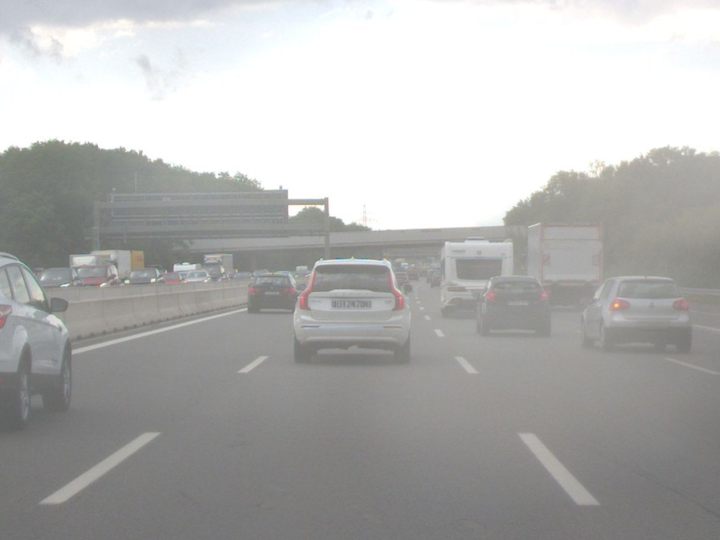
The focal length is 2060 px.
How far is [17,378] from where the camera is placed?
1720 centimetres

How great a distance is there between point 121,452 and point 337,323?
15126mm

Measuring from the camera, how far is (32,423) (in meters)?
17.1

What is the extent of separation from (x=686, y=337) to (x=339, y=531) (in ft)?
89.3

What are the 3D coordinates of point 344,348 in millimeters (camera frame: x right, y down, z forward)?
(-254, 1242, 32909)

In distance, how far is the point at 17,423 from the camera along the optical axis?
56.1 ft

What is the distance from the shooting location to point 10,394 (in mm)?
17910

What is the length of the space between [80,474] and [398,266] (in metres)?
17.2

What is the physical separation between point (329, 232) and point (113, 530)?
20.0 m

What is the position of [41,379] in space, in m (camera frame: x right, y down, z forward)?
(-3.01, 1.03, 19.49)

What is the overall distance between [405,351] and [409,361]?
0.88 feet

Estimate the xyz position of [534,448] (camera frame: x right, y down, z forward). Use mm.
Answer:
(1514, 1538, 17847)

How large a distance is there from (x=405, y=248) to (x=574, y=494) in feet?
60.5

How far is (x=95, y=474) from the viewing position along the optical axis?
15.5 m

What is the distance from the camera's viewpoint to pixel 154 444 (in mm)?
18169

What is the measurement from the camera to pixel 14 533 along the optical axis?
11.9 m

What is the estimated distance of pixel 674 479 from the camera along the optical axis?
50.4 feet

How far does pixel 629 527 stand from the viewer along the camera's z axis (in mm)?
12275
